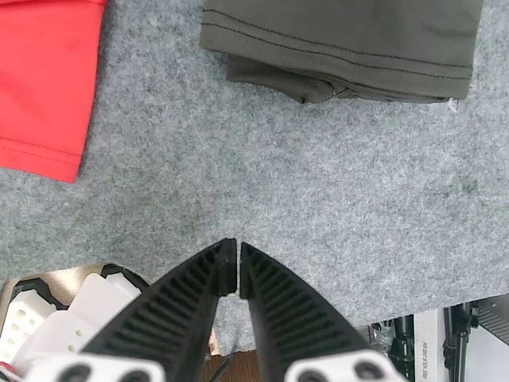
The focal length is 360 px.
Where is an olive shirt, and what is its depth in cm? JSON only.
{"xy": [350, 40], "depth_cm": 20.5}
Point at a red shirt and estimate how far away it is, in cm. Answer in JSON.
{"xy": [40, 79], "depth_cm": 20.4}
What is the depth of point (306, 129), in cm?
23.9
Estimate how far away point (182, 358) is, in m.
0.080
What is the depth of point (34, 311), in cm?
22.3
